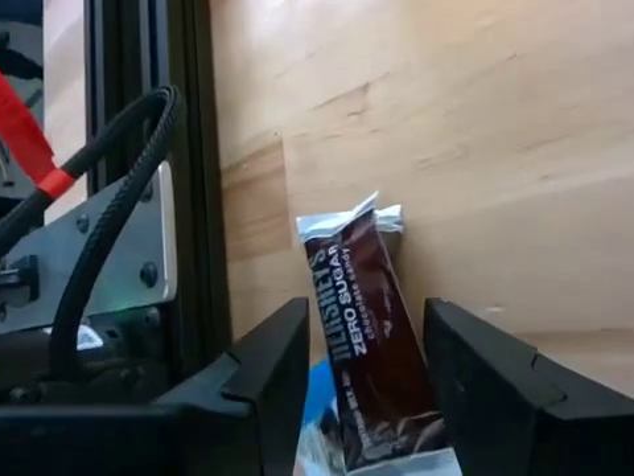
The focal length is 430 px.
Query: Seen from the reverse side of a transparent slide of this photo, which side of the black frame rail at <189, 198> is the dark brown wrapped bar at <358, 317> on: right or left?
Result: left
Query: Which way, left or right, should the robot turn its wrist to bring the black frame rail at <189, 198> to the middle of the picture?
Result: left
Query: Picture a shutter sliding up over the image from the bottom. Which gets covered first: the black frame rail at <189, 198> or the dark brown wrapped bar at <358, 317>?
Result: the dark brown wrapped bar
